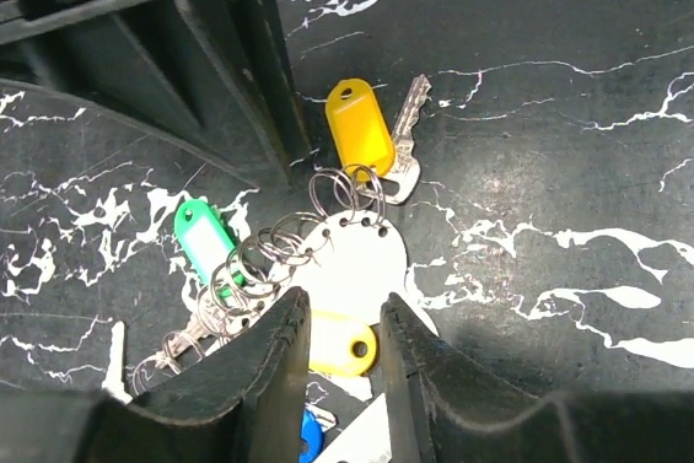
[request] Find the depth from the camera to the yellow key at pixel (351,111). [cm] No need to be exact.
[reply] 21
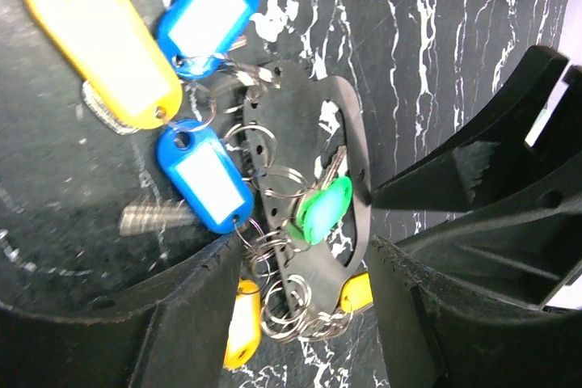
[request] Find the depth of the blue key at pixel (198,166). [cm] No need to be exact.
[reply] 12
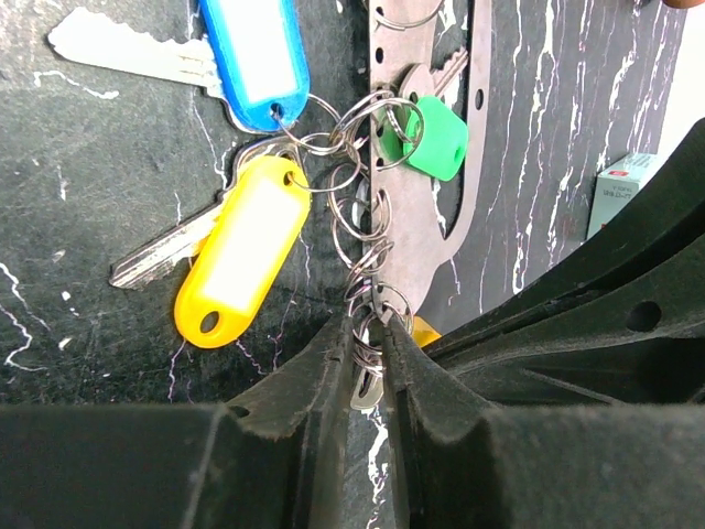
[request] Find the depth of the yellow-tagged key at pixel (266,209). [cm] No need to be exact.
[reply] 11
